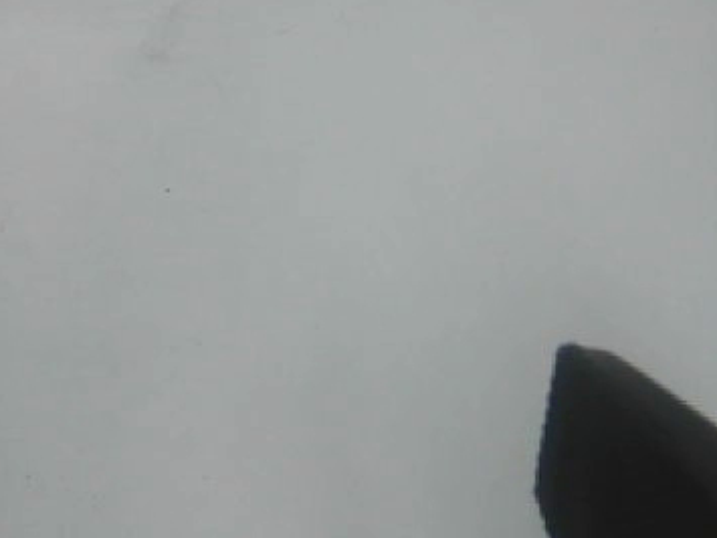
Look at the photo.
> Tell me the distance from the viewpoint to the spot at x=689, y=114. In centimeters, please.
52.0
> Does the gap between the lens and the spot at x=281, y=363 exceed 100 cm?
nope
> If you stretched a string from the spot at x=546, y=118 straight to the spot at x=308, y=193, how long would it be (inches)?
5.2
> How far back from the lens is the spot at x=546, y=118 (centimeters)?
50.3
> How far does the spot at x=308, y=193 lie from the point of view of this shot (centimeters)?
45.2
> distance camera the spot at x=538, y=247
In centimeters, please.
45.5
